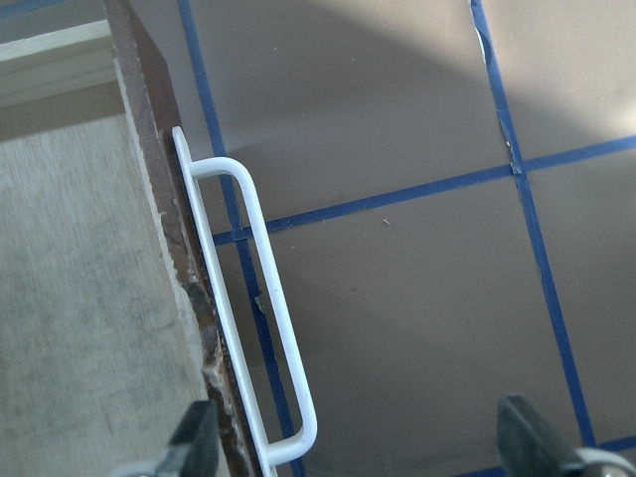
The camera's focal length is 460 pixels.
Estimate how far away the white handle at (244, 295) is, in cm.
23.7
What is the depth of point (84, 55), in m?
0.250
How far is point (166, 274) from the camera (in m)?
0.275
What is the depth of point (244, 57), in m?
0.389
